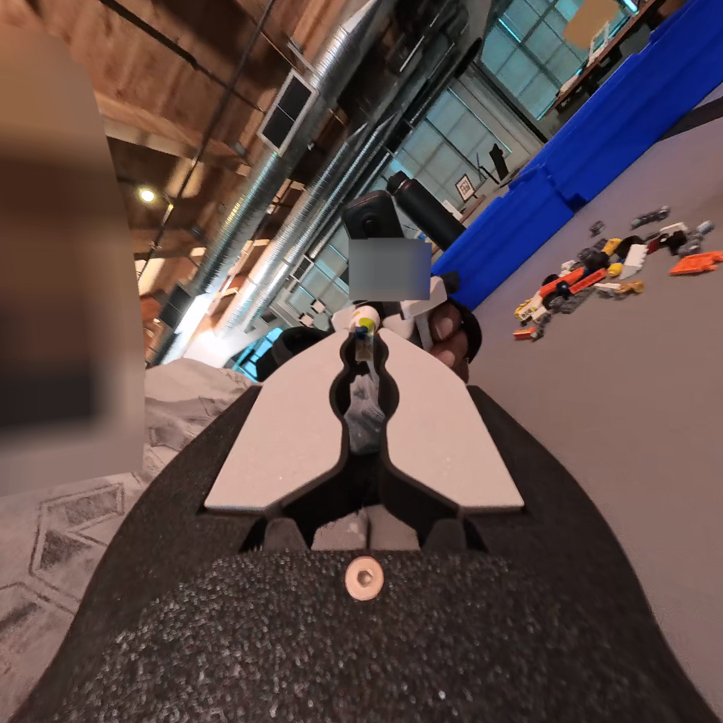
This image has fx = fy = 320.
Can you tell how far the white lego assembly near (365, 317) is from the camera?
That's 0.139 m.
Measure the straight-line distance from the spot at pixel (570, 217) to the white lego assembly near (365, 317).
roughly 0.557 m
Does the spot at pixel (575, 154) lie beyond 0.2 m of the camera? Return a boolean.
True
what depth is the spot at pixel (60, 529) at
Around 0.211 m.
